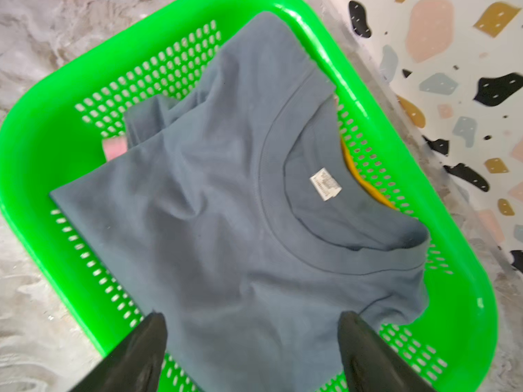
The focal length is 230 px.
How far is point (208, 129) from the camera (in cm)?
18.3
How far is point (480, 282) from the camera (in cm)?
20.0
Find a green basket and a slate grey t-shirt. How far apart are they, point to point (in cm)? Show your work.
Green basket: pixel (156, 57), depth ≈ 18.1 cm
Slate grey t-shirt: pixel (204, 218), depth ≈ 19.8 cm
Gap in the image plane ≈ 12.4 cm
Depth gap = 19.8 − 18.1 = 1.7 cm
Straight-line distance = √(gap in the image plane² + depth gap²) = √(12.4² + 1.7²) = 12.5 cm
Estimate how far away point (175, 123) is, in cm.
19.1
